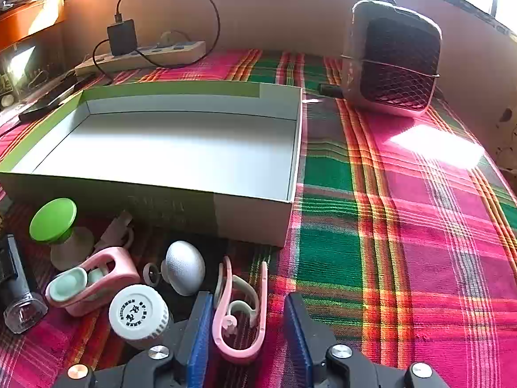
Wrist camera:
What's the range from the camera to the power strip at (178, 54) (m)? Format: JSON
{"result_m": 0.362}
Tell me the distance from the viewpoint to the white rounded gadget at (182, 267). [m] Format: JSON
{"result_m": 0.118}
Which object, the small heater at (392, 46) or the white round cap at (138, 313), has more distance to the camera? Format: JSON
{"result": "small heater"}
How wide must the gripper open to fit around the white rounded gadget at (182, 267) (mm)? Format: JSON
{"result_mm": 20}
